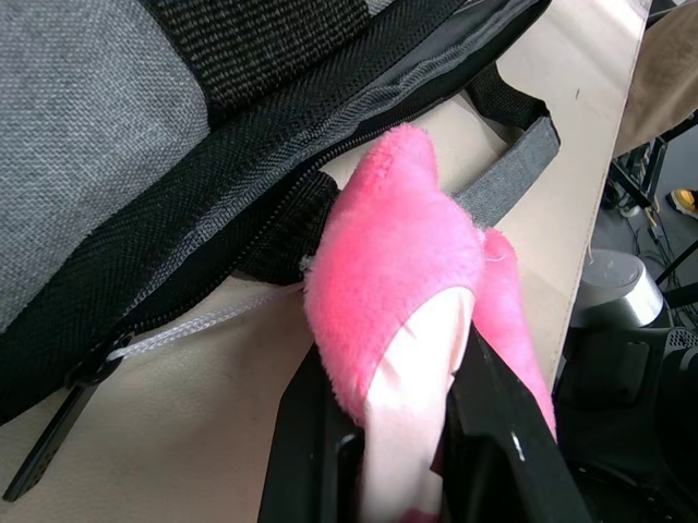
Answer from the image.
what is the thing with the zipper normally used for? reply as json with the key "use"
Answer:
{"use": "carrying and storing belongings"}
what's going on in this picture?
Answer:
a pink plush toy is at a black gripper, next to a gray and black bag on a pale table.
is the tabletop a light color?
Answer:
yes, it's off-white
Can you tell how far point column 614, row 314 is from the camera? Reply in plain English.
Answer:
The camera sees point column 614, row 314 at a depth of 361 millimeters.
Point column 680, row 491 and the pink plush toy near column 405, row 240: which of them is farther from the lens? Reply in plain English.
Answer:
In terms of distance to the camera, between point column 680, row 491 and the pink plush toy near column 405, row 240 the larger belongs to point column 680, row 491.
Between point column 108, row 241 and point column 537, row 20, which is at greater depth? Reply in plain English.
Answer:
When point column 108, row 241 and point column 537, row 20 are compared by camera distance, the farther is point column 537, row 20.
